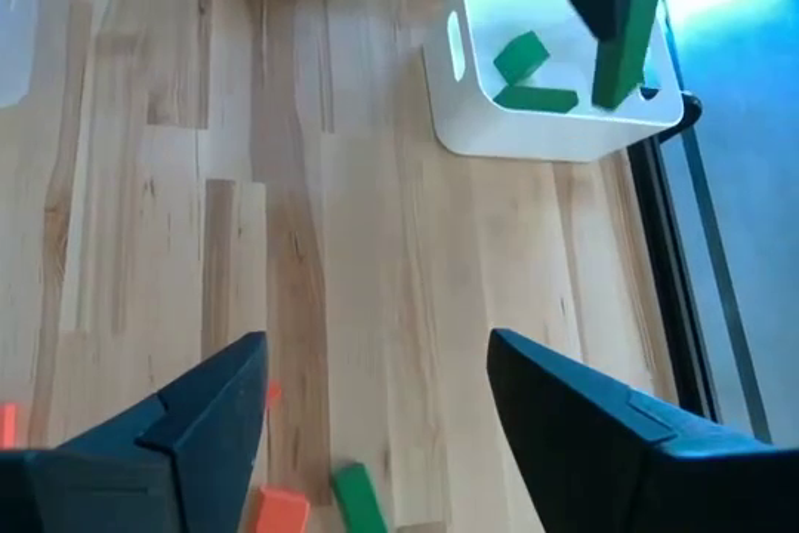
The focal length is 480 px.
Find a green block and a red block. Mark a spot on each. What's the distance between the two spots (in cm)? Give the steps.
Green block: at (355, 496), depth ≈ 31.9 cm
Red block: at (281, 510), depth ≈ 29.0 cm
Offset across the image ≈ 4.6 cm
Depth offset = 31.9 - 29.0 = 2.9 cm
Straight-line distance = √(offset across the image² + depth offset²) = √(4.6² + 2.9²) = 5.4 cm
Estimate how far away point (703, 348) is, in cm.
42.8
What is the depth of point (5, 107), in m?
0.33
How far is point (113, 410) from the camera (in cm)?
30.3
